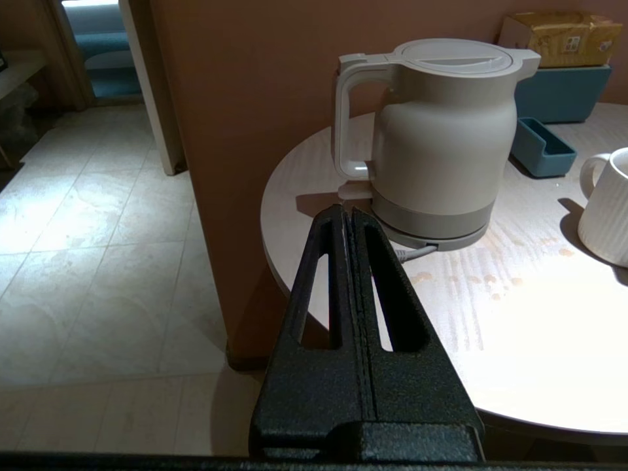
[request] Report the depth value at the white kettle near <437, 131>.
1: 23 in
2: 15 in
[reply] 2
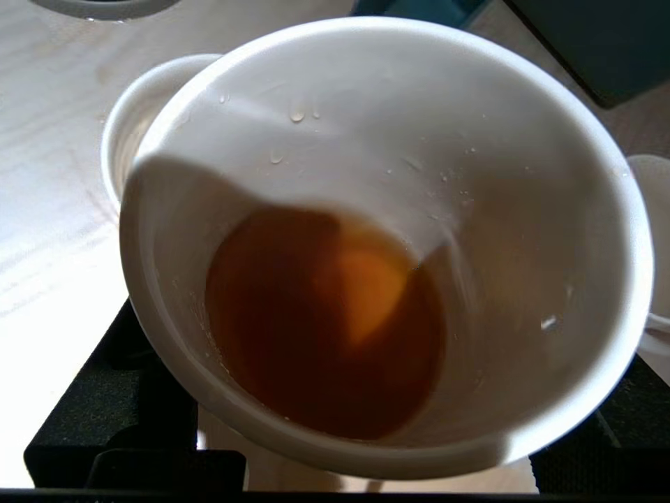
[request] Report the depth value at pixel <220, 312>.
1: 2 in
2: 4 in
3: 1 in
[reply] 2
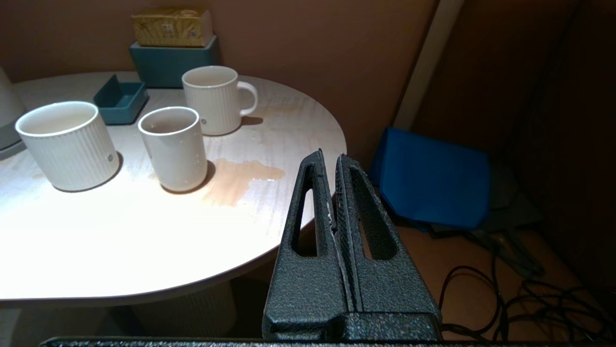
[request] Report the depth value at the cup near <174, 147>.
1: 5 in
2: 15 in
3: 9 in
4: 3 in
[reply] 2
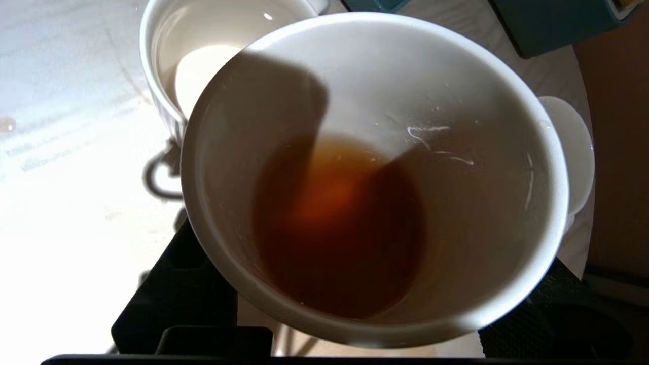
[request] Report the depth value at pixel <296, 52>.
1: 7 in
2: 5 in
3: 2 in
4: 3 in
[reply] 4
